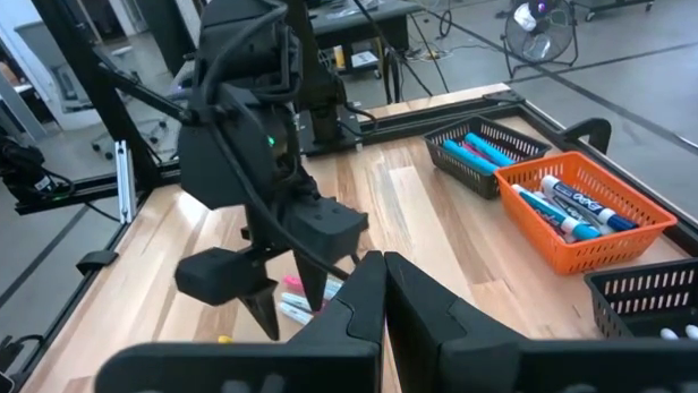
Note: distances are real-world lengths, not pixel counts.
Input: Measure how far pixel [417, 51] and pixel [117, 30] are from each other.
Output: 345.5 cm.
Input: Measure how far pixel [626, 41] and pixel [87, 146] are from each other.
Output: 498.3 cm.
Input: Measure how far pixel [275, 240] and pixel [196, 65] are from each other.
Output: 15.2 cm.
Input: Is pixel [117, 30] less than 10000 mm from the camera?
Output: Yep.
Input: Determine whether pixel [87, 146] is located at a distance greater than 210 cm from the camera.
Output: Yep.
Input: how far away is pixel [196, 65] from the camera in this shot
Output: 28.4 cm.
